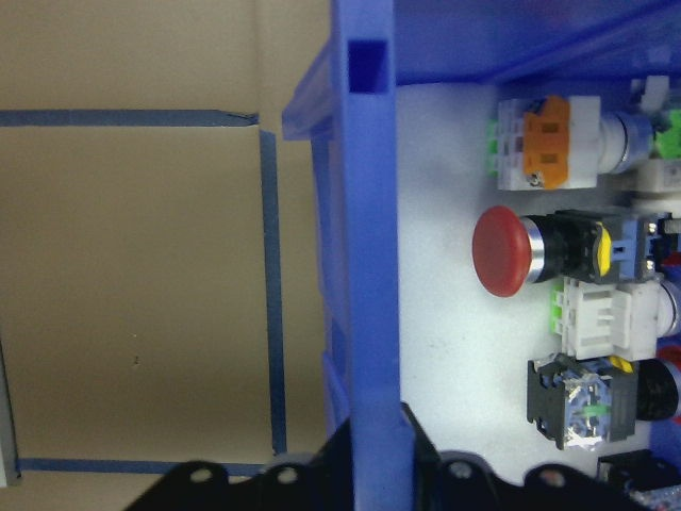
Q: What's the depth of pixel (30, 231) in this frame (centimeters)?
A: Close to 32.2 cm.
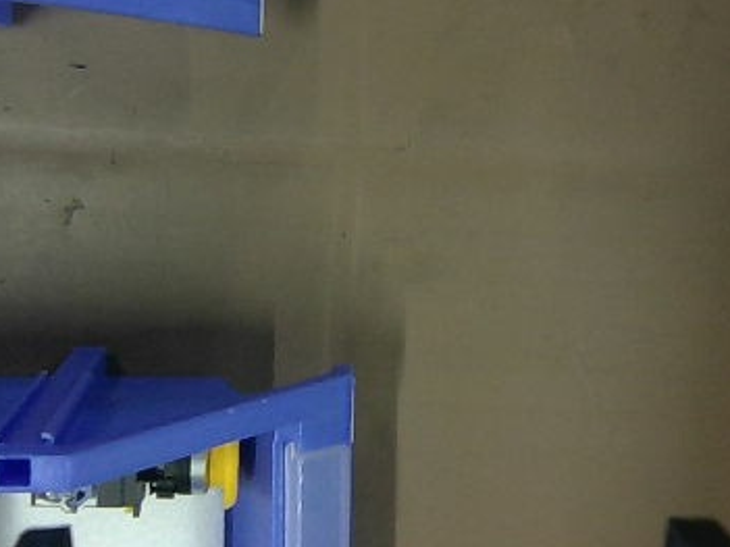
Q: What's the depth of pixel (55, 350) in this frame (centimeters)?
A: Close to 41.1 cm.
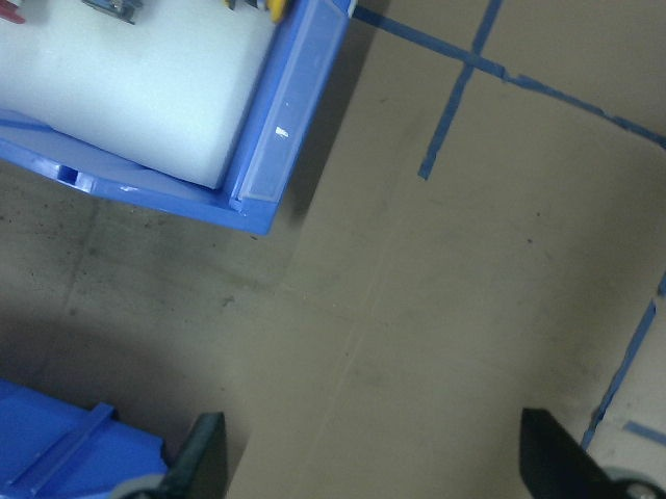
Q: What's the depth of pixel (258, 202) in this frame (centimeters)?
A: Close to 35.5 cm.
